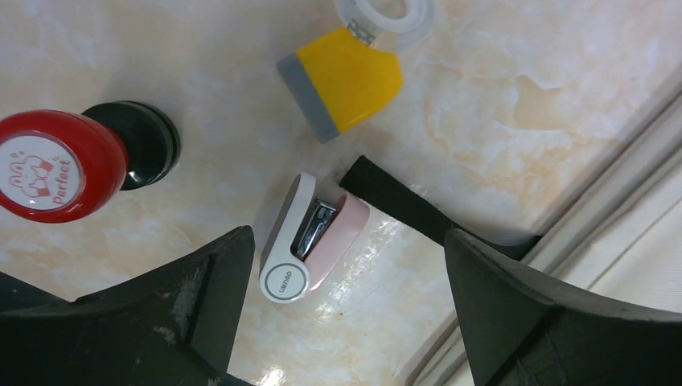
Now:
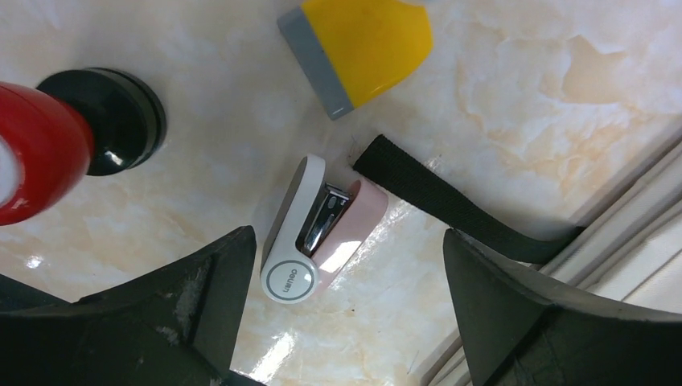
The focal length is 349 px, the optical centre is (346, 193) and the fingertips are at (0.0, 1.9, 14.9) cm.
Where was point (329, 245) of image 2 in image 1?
[319, 251]
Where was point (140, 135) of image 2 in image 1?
[161, 156]
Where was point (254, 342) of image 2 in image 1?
[250, 346]
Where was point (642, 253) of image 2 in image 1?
[587, 257]
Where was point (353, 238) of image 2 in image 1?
[339, 245]
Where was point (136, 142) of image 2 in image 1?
[157, 162]
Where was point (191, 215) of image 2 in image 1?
[197, 227]
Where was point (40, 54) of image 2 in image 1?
[78, 89]
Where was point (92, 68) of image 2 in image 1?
[124, 101]
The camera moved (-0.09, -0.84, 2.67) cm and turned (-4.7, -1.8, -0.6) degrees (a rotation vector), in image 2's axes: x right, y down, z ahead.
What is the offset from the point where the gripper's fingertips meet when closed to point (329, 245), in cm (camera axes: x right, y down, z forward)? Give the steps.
Match in image 1: (319, 251)
Lens distortion: small
With the camera's turn undone = (319, 251) rotated by (4.7, 1.8, 0.6) degrees = (330, 222)
Shift in y = 222 - 245 = -23 px
Pixels from centre = 222 - 193 = 29 px
Depth = (focal length × move down - pixels from centre × move ahead) / shift = (349 × (-0.84) - 29 × 2.67) / (-23) = (-293.16 - 77.43) / (-23) = -370.59 / (-23) = 16.1 cm
Right of the camera = (x - centre x) × depth / focal length = (329 - 346) × 16.1 / 349 = -0.8 cm
Down from the camera = (y - centre y) × depth / focal length = (245 - 193) × 16.1 / 349 = 2.4 cm
Offset = (right, down, depth) - fingertips = (-0.8, 2.4, 16.1) - (0.0, 1.9, 14.9) = (-0.8, 0.5, 1.2) cm
Between the fingers? maybe
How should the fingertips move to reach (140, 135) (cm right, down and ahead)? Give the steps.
Match in image 1: (161, 156)
Lens distortion: small
With the camera's turn undone = (161, 156) rotated by (4.7, 1.8, 0.6) degrees = (173, 126)
Shift in x = 173 - 140 = 33 px
Pixels from centre = 173 - 346 = -173 px
Depth = (focal length × move right - pixels from centre × move ahead) / shift = (349 × (-0.09) - (-173) × 2.67) / 33 = (-31.41 - (-461.91)) / 33 = 430.5 / 33 = 13.0 cm
Right of the camera ≈ -7.8 cm
Down from the camera ≈ -2.2 cm
Offset = (right, down, depth) - fingertips = (-7.8, -2.2, 13.0) - (0.0, 1.9, 14.9) = (-7.8, -4.1, -1.9) cm
Between the fingers? no
